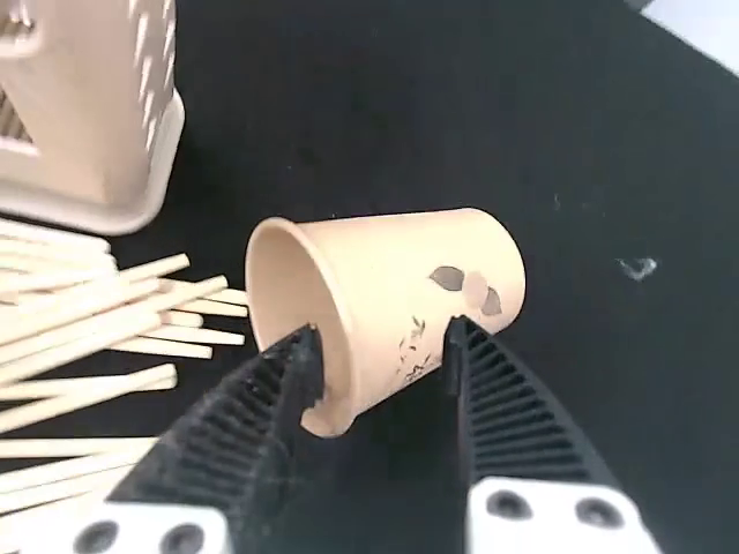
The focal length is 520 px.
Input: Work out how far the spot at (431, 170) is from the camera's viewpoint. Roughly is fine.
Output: 26cm
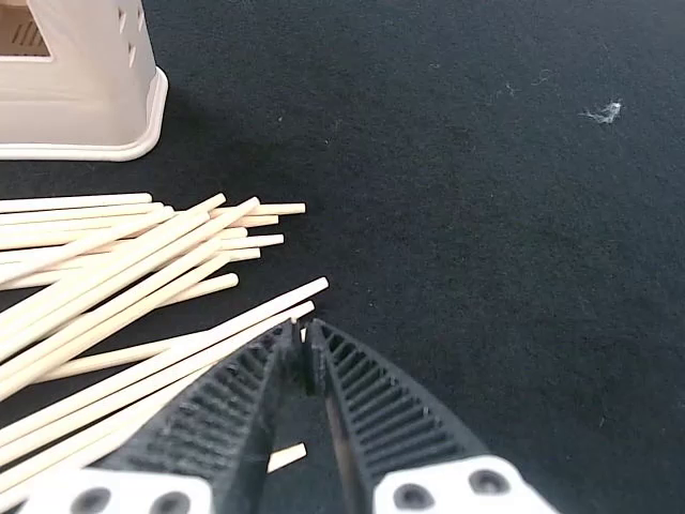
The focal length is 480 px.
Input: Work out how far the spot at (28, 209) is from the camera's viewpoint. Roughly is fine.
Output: 21cm
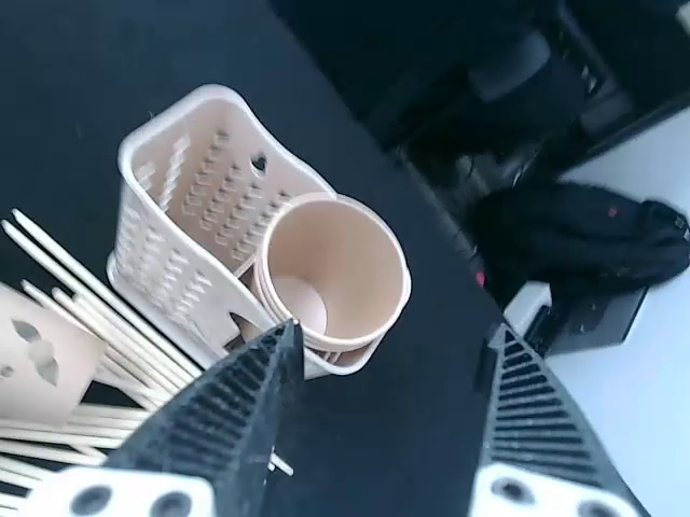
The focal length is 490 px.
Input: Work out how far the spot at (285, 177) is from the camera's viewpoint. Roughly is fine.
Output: 29cm
